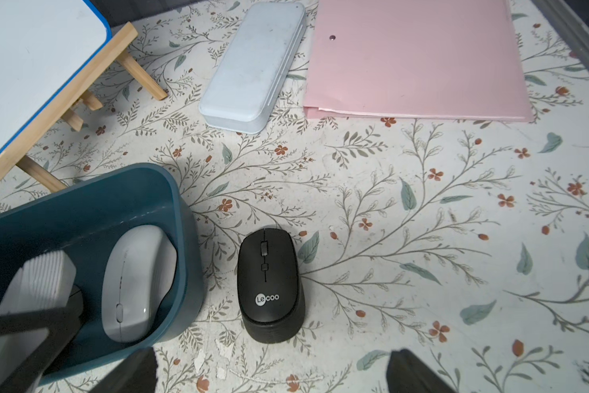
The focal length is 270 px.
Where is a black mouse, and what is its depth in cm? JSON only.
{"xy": [271, 293], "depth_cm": 23.0}
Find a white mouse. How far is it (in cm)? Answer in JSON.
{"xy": [139, 275], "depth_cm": 25.9}
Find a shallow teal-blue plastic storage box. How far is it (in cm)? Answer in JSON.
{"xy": [78, 219], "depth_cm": 30.5}
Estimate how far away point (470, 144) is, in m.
0.280
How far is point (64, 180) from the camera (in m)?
0.377
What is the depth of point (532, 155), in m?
0.264
